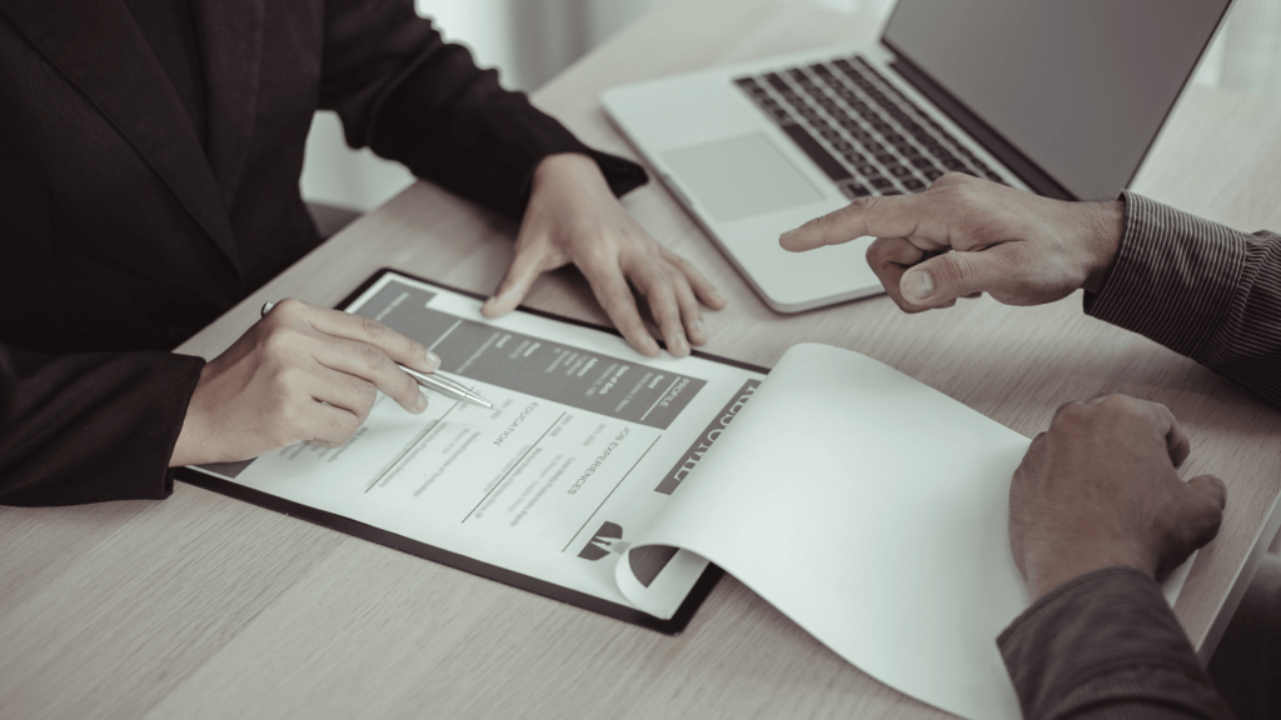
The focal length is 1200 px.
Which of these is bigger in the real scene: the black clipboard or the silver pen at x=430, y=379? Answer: black clipboard
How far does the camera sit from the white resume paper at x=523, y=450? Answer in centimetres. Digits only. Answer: 63.6
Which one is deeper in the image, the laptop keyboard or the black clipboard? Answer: laptop keyboard
